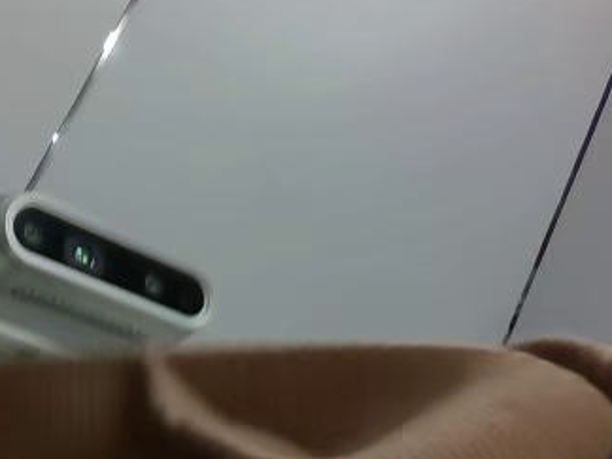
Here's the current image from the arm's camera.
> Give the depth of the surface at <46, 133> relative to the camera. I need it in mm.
831mm
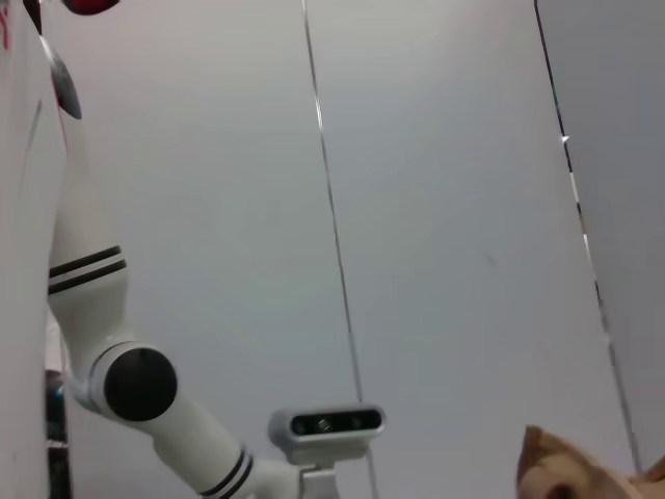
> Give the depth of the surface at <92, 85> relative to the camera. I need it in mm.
966mm
